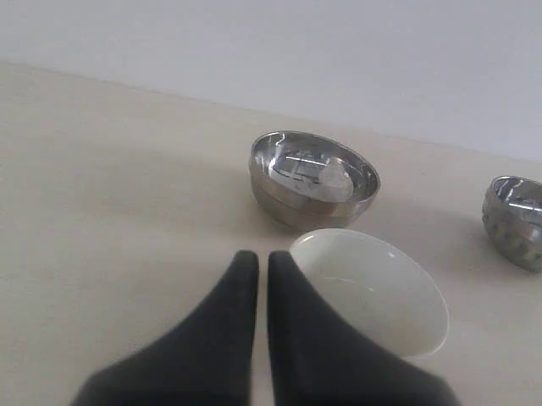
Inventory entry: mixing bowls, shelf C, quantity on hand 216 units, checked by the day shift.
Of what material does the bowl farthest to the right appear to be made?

It appears to be made of shiny metal.

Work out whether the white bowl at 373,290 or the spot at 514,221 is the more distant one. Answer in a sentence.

The spot at 514,221 sits farther back.

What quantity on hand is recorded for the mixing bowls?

216 units

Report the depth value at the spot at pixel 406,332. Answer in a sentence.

It's 338 millimeters away.

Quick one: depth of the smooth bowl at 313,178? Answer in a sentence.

The depth is 457 millimeters.

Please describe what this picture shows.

The picture shows two silver-coloured bowls and one white bowl on a pale, flat surface, with dark gripper fingers in the foreground.

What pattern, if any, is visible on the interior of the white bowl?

No visible pattern; it is plain.

